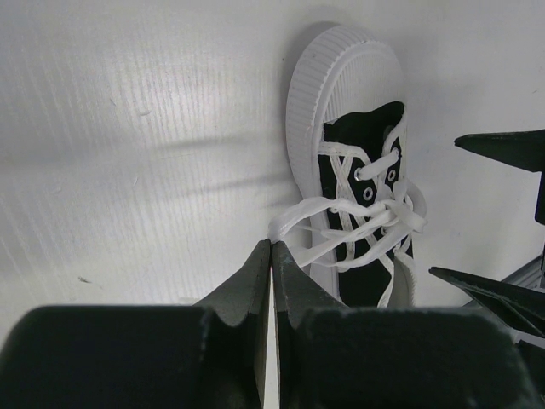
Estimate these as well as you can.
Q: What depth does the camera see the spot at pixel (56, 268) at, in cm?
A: 18.3 cm
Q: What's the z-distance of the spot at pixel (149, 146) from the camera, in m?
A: 0.186 m
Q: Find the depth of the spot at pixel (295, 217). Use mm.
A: 154 mm
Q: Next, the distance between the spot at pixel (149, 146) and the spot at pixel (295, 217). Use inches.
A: 3.7 in
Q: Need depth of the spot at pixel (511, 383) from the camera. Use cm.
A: 2.9 cm
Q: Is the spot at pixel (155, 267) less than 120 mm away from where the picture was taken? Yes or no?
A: no
